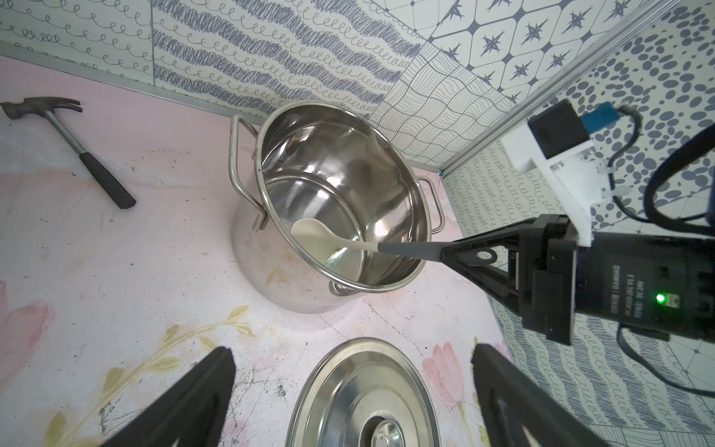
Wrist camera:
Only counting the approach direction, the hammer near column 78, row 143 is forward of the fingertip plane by 25.8 centimeters.
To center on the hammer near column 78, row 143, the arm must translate left.
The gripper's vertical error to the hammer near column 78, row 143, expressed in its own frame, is 2.3 centimeters up.
